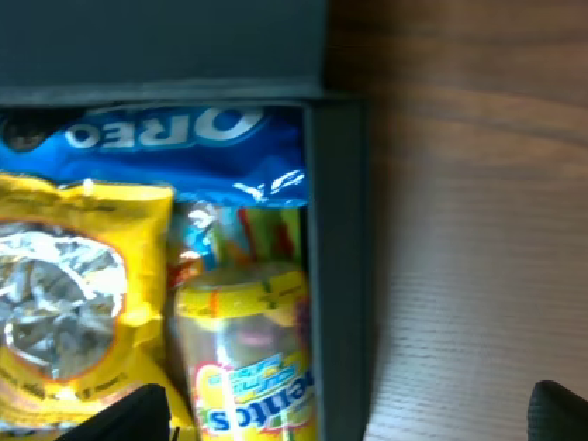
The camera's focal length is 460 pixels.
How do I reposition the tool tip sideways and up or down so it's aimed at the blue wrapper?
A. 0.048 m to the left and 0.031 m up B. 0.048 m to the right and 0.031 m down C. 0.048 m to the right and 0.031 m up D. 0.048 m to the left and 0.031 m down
A. 0.048 m to the left and 0.031 m up
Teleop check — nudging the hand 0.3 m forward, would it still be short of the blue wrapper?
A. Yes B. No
B. No
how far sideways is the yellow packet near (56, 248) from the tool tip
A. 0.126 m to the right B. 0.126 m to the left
B. 0.126 m to the left
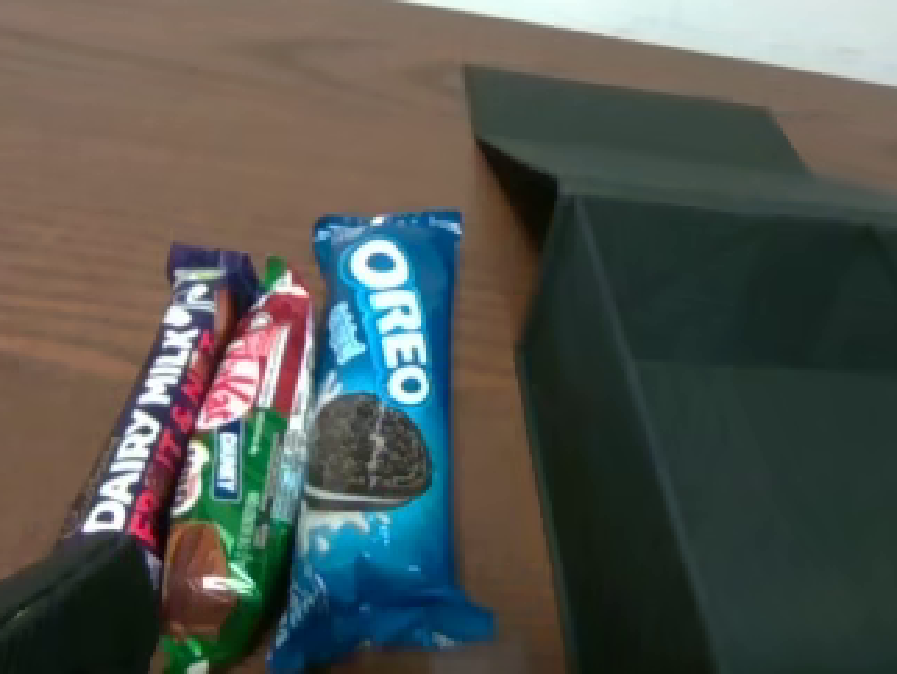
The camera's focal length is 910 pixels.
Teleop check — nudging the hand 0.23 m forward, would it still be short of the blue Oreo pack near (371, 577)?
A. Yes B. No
B. No
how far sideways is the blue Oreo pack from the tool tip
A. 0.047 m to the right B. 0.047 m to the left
B. 0.047 m to the left
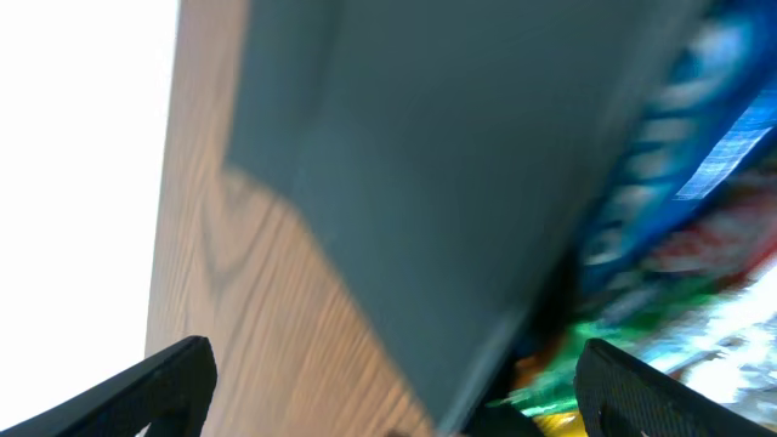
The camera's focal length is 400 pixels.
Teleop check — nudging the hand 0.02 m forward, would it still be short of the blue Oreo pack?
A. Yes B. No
A. Yes
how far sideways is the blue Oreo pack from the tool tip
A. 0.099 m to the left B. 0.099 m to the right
B. 0.099 m to the right
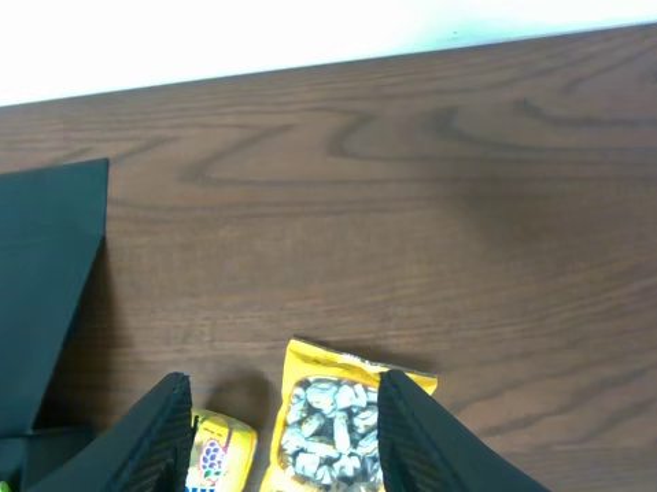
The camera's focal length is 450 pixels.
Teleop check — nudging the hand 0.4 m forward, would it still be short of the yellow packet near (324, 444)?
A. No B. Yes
A. No
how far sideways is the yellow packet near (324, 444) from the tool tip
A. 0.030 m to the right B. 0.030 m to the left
A. 0.030 m to the right
